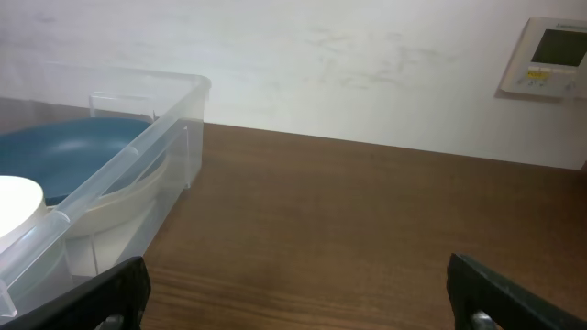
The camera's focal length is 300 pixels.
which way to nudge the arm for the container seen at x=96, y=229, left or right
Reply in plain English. Relative to my fingers, the container seen at x=96, y=229 is on my left.
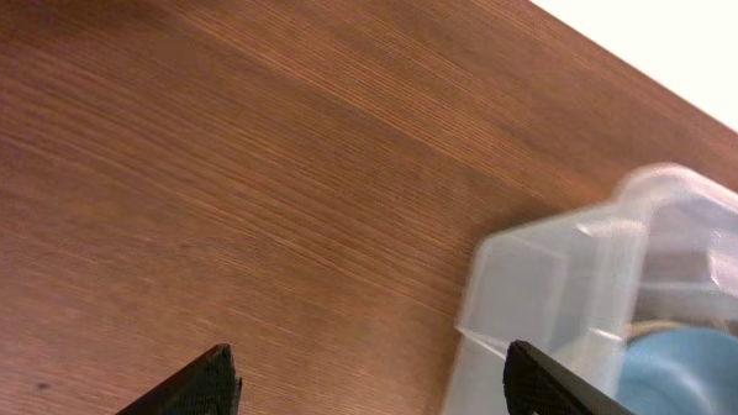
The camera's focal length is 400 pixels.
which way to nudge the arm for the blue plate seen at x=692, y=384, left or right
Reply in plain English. Relative to my fingers, the blue plate seen at x=692, y=384 is on my right.
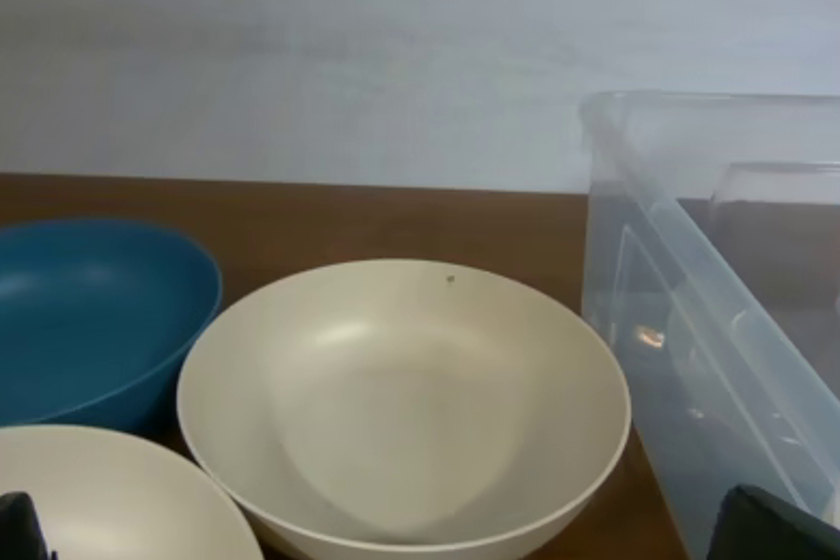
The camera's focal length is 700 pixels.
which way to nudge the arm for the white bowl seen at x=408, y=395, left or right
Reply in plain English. Relative to my fingers, the white bowl seen at x=408, y=395 is on my right.
